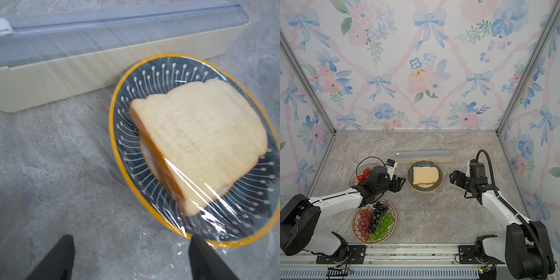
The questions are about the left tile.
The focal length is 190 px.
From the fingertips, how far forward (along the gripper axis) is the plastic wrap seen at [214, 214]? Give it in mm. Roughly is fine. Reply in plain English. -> Roughly 57 mm ahead of the tips.
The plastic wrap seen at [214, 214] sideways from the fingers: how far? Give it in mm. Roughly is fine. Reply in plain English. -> Around 72 mm right.
